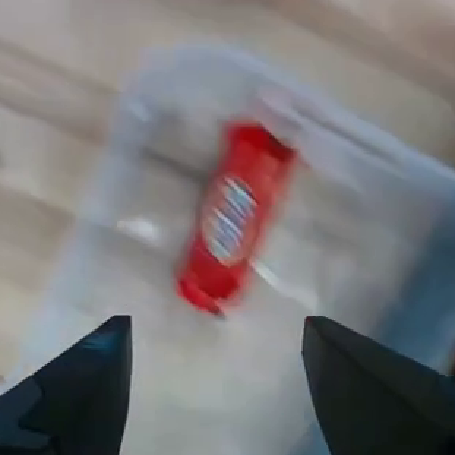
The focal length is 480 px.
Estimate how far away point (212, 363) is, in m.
0.250
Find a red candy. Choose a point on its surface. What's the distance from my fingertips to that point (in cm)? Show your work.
Where the fingertips would meet: pixel (232, 346), depth ≈ 10.9 cm
Red candy: pixel (230, 212), depth ≈ 20.6 cm
Forward = object depth - fingertip depth = 20.6 - 10.9 = 9.7 cm
Right of the fingertips ≈ 0.9 cm
Down from the fingertips ≈ -4.1 cm
Total distance = √(forward² + right² + down²) = √(9.7² + 0.9² + (-4.1)²) = 10.6 cm
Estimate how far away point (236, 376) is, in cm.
25.2
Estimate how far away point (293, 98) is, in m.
0.211
